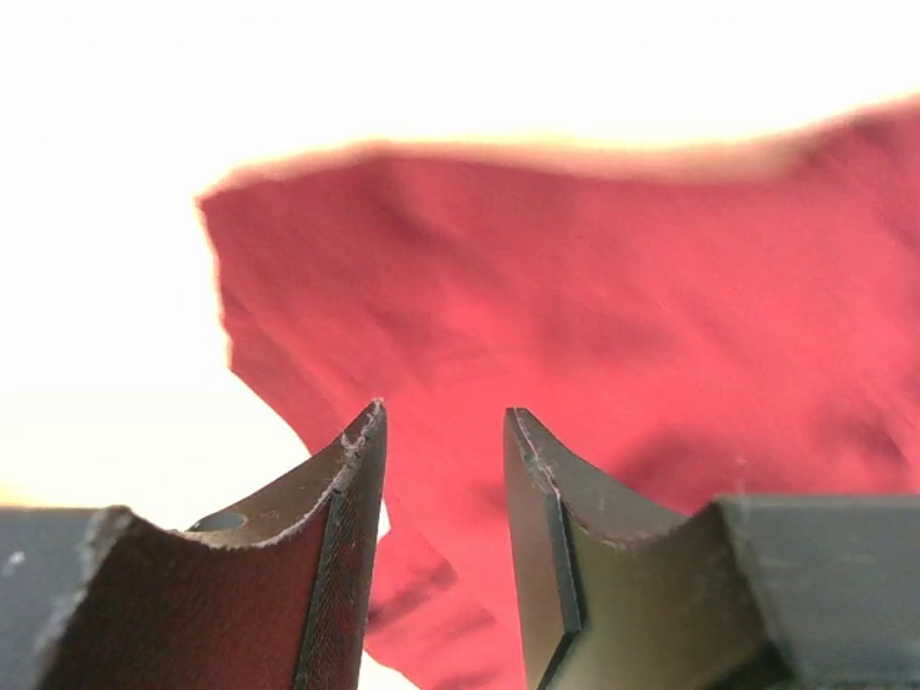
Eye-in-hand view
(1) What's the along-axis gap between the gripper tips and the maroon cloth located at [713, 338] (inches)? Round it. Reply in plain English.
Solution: Projected onto the approach axis, the distance from the fingertips to the maroon cloth located at [713, 338] comes to 2 in.
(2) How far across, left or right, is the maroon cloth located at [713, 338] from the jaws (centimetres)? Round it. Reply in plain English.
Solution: Centering the tool tip on the maroon cloth located at [713, 338] calls for a sideways translation of 9 cm right.
